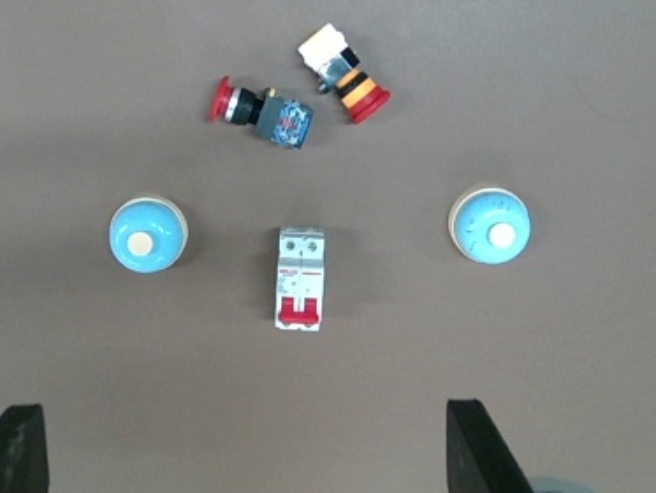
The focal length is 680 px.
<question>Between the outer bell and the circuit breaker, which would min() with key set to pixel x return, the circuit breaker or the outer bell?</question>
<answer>the circuit breaker</answer>
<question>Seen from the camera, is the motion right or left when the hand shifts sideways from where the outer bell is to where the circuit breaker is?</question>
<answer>left</answer>
